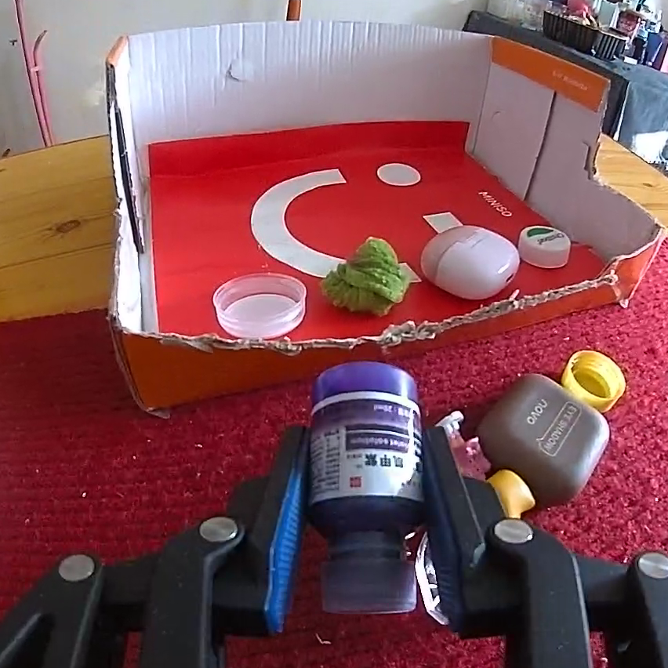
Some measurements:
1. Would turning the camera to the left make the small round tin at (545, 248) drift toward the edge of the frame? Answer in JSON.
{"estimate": "yes"}
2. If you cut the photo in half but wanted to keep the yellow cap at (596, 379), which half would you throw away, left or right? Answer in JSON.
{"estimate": "left"}
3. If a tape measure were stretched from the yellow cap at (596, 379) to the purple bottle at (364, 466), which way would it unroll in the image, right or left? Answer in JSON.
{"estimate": "left"}
